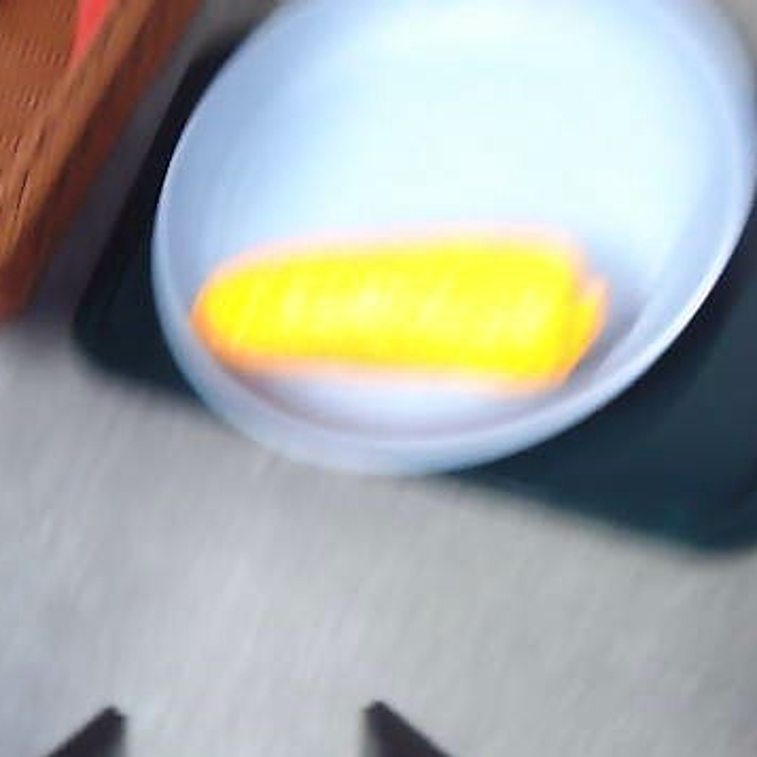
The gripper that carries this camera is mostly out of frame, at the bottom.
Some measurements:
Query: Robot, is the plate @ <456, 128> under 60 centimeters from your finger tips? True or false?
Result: true
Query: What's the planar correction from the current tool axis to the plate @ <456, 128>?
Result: 8.0 centimeters right, 7.4 centimeters up
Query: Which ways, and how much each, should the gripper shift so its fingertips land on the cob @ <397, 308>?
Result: 4.8 centimeters right, 2.2 centimeters up, 19.3 centimeters forward
